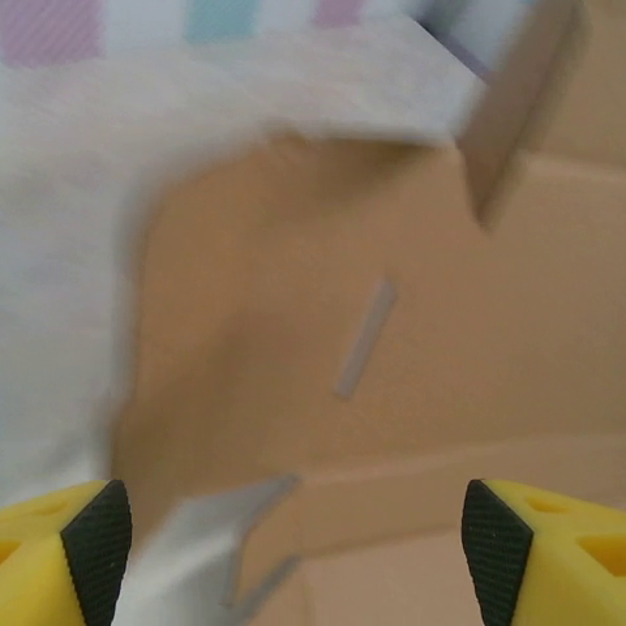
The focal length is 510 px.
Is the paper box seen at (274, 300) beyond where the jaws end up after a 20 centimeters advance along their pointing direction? no
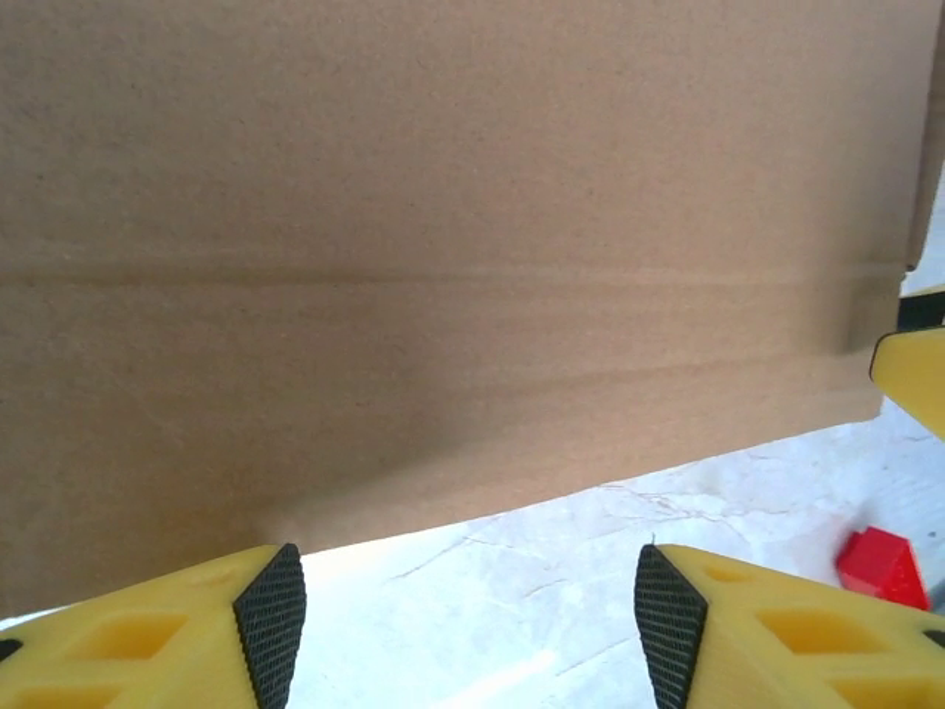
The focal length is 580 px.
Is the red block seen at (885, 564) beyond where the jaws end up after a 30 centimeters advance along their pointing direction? no
